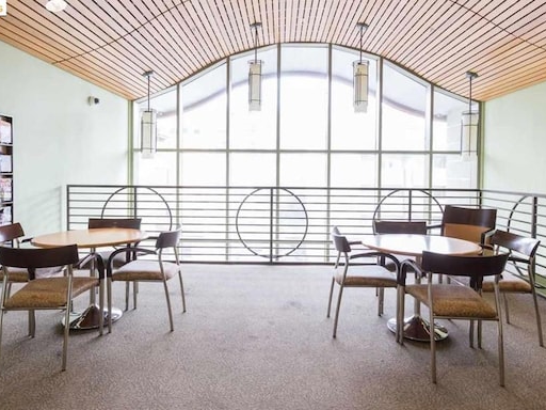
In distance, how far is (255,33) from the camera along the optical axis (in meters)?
6.62

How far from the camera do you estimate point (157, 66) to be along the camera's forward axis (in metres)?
6.44

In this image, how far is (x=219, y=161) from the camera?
25.1 ft

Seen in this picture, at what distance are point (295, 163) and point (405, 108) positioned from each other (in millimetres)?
2295

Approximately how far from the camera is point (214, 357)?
279 cm

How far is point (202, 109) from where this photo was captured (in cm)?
763

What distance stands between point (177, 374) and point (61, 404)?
25.5 inches

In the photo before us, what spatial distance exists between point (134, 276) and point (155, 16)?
11.0 ft

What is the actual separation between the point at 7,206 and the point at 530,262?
508 cm

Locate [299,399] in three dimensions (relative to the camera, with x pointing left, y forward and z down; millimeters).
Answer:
(-147, 2276, 1093)

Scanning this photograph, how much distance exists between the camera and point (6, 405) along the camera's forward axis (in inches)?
86.6

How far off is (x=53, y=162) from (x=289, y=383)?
4.47 meters

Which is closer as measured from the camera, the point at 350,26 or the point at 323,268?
the point at 323,268

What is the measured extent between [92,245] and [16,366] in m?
0.91

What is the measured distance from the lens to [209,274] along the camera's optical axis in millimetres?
5028

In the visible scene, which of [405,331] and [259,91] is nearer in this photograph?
[405,331]

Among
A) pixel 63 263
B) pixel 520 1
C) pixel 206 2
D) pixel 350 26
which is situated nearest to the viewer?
pixel 63 263

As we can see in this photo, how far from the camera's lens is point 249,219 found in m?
7.38

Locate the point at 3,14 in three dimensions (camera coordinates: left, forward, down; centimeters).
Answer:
(251, 381, -178)

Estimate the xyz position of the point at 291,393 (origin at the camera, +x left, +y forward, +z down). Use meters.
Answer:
(-0.11, 2.34, 1.09)

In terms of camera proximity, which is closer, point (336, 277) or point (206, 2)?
point (336, 277)

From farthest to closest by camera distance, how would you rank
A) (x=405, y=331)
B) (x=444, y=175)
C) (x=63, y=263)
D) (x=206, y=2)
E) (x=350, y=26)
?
1. (x=444, y=175)
2. (x=350, y=26)
3. (x=206, y=2)
4. (x=405, y=331)
5. (x=63, y=263)

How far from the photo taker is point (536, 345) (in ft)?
9.74
